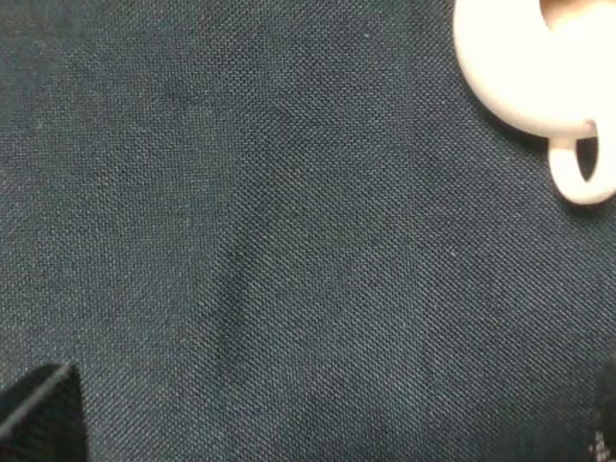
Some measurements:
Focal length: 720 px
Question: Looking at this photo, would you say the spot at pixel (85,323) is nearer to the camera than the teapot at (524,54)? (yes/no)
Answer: No.

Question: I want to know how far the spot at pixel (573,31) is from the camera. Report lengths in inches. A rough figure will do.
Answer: 11 inches.

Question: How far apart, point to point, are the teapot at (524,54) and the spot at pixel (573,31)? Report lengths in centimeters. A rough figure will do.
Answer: 6 centimeters.

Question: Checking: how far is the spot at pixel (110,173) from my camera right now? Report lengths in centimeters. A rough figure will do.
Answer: 29 centimeters.

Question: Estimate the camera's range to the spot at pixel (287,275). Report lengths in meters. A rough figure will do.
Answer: 0.29 meters.

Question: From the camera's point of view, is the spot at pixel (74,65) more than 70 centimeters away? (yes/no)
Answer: No.

